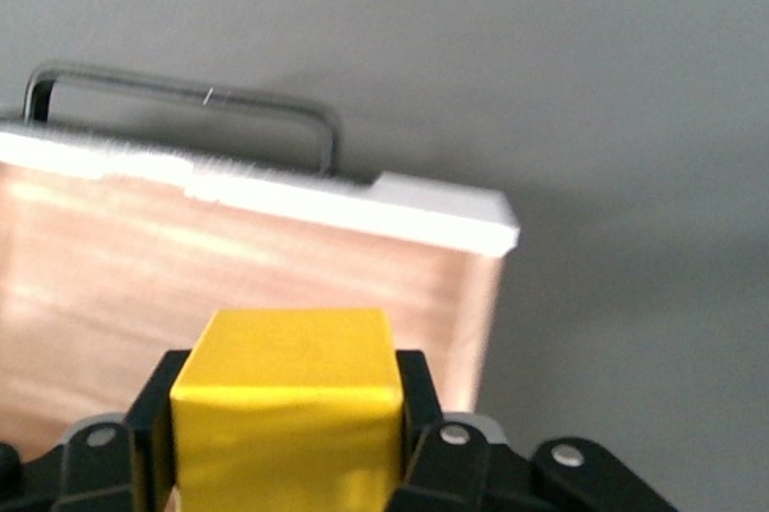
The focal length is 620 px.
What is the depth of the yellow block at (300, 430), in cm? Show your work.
Real size ≈ 4.7 cm
Edges: (175, 430), (400, 430)
Size in pixels = 400 - 175 = 225 px
Depth = focal length * real size / size in pixels = 620 * 4.7 / 225 = 13.0 cm
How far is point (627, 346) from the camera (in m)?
0.425
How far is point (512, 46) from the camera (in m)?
0.396
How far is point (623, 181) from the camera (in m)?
0.402
